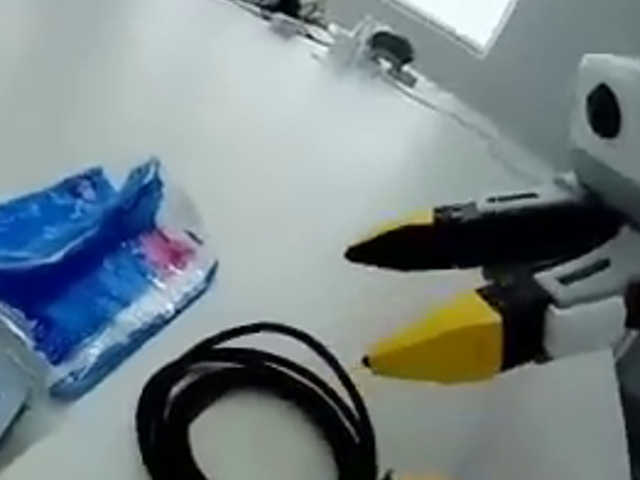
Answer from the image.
- camera to point (52, 476) distance pls
A. 13in
B. 20in
C. 6in
D. 9in
- C
- Using depth, how far is point (614, 388) from point (52, 476)?
A. 21in
B. 42in
C. 30in
- A
- How far is point (614, 388) beyond point (131, 341) as seen from the camera?
A. 21in
B. 10in
- B
- In this picture, how far from the camera is point (261, 420)?
A. 9in
B. 6in
C. 4in
D. 13in
- A
- Estimate the distance between the camera and point (624, 322).
A. 2in
B. 3in
C. 7in
D. 1in
- C
- What's the distance to point (297, 199) from the camera position?
A. 11in
B. 16in
- B
